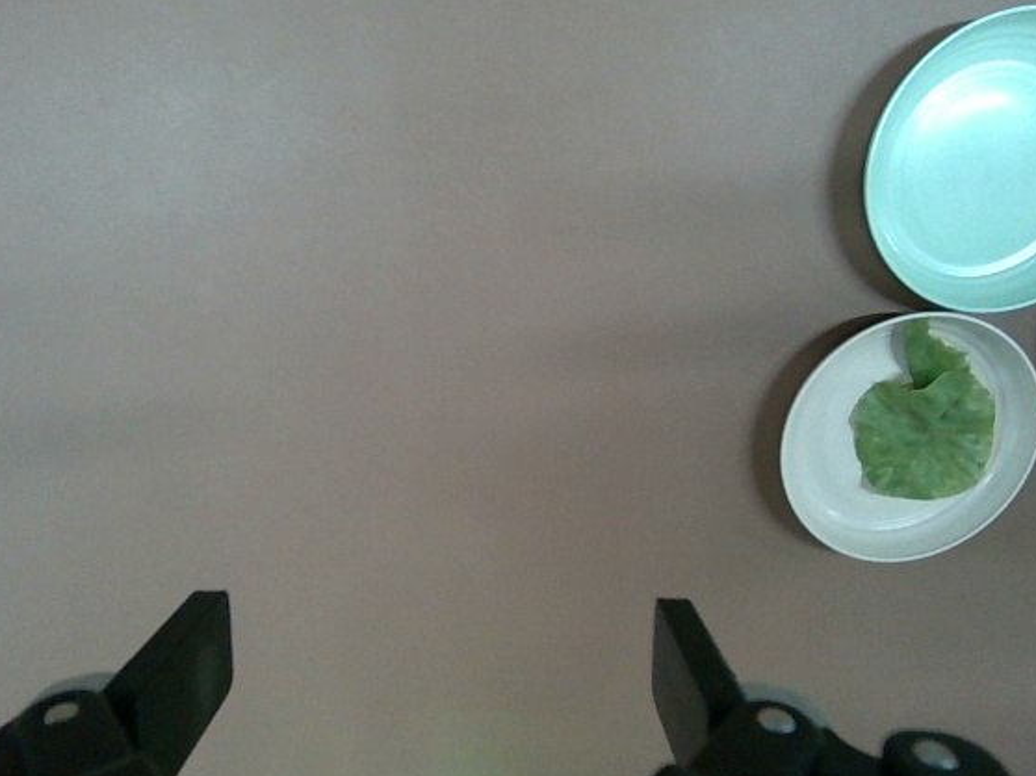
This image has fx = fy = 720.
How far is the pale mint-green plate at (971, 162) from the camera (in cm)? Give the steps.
Physical size ~ 18.9 cm
Edges: (971, 25), (971, 310)
Size in the image = 310 - 25 = 285 px
Distance from the camera = focal length * physical size / size in the image = 720 * 18.9 / 285 = 47.7 cm
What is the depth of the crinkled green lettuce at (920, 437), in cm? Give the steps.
Physical size ~ 11.5 cm
Edges: (885, 495), (966, 364)
Size in the image = sqrt((966 - 885)**2 + (495 - 364)**2) = 154 px
Distance from the camera = focal length * physical size / size in the image = 720 * 11.5 / 154 = 53.8 cm
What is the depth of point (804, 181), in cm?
49.8
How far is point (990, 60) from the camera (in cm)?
47.3
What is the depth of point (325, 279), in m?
0.50
